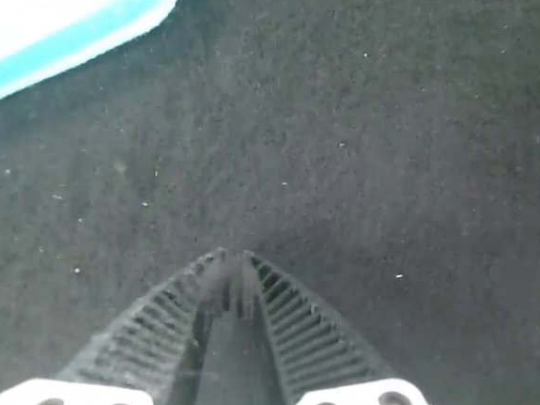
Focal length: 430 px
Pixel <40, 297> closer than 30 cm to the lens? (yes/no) yes
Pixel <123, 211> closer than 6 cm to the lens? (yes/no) no
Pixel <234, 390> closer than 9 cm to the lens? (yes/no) no
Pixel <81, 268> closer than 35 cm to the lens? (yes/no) yes
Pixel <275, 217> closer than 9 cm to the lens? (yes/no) no
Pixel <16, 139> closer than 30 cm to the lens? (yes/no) yes
